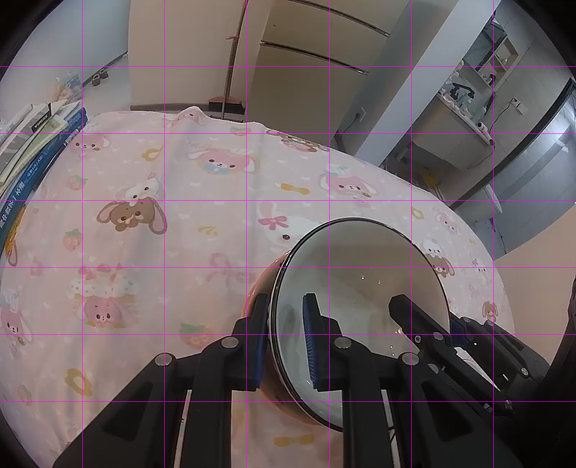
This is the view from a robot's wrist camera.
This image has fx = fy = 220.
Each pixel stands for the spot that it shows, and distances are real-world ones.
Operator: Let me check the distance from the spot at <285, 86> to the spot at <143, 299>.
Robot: 1059 mm.
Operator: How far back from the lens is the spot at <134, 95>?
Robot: 1077 mm.
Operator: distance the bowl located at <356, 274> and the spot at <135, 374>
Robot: 188 mm.
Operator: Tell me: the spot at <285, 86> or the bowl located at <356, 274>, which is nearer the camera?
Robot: The bowl located at <356, 274>.
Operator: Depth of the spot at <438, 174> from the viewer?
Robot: 1884 mm.
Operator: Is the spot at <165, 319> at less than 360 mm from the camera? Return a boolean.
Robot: True
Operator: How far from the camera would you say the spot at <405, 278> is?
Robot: 135 mm.
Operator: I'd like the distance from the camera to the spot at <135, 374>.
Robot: 123 mm.
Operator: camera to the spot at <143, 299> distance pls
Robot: 154 mm.
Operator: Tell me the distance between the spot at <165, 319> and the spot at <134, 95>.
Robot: 1822 mm.
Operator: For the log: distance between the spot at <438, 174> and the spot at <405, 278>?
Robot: 2444 mm.
